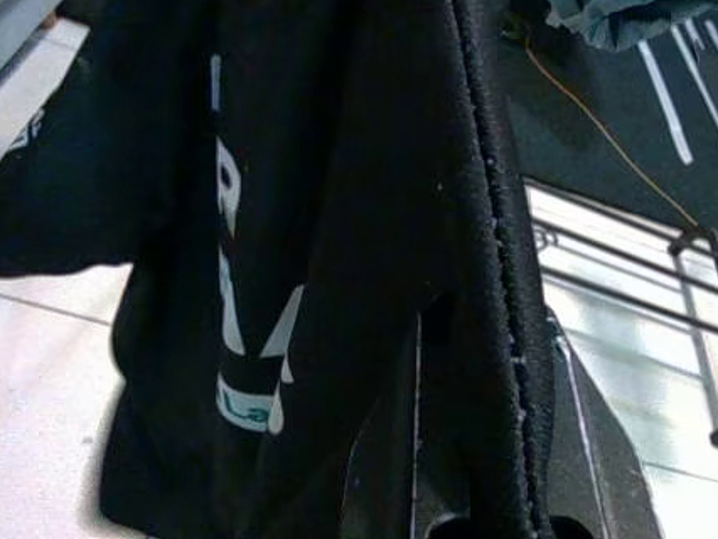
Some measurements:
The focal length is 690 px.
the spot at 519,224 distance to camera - 7.3 centimetres
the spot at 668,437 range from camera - 116.2 centimetres
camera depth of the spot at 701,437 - 119.4 centimetres
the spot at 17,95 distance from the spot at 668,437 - 123.2 centimetres
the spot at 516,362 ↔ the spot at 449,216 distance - 1.9 centimetres
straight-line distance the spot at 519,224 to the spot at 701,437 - 130.6 centimetres
